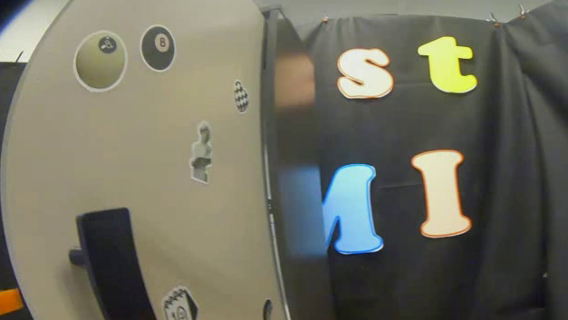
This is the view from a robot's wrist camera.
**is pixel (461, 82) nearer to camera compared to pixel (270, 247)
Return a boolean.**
False

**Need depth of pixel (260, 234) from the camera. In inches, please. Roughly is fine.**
14 inches.

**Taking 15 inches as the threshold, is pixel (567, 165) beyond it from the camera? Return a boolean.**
True

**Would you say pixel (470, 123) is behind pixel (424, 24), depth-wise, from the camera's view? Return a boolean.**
False

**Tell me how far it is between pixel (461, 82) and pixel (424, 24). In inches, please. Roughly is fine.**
13 inches.

